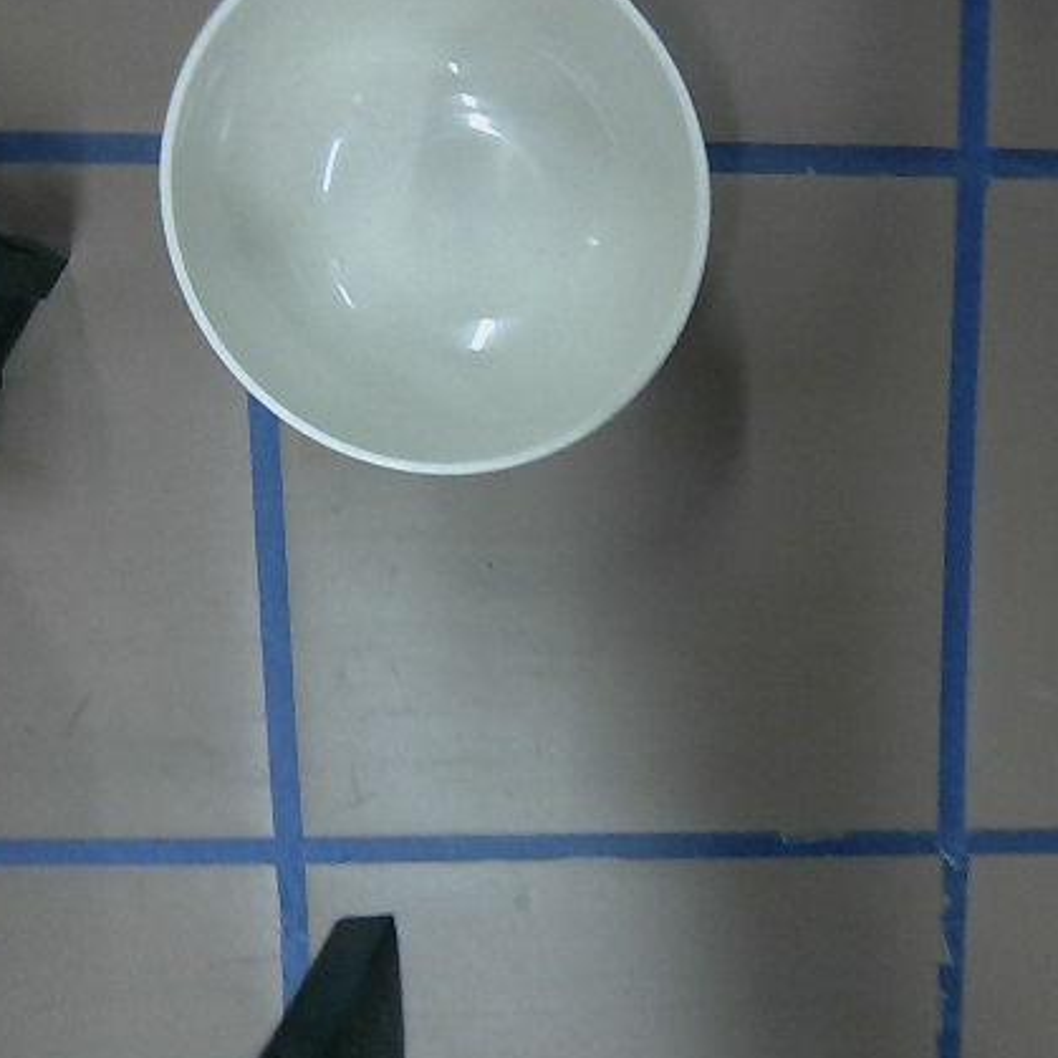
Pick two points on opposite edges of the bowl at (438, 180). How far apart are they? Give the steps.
Physical size ≈ 14.9 cm
Edge pixels: (162, 190), (708, 190)
Apparent size = 708 − 162 = 546 px
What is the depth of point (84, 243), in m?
0.389
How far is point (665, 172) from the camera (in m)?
0.341
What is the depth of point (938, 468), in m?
0.413
